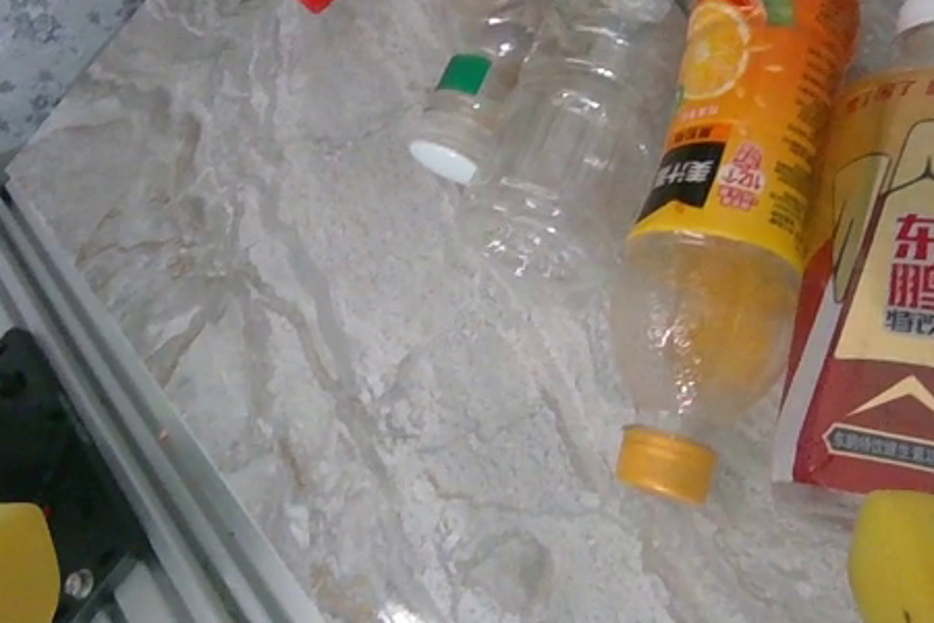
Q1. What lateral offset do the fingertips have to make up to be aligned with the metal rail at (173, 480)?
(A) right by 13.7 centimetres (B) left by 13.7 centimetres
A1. (B)

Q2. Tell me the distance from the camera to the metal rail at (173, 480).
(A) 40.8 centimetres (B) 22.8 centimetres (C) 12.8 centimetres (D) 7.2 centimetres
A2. (A)

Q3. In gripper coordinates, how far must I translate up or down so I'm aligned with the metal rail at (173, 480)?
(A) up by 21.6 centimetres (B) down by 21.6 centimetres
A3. (B)

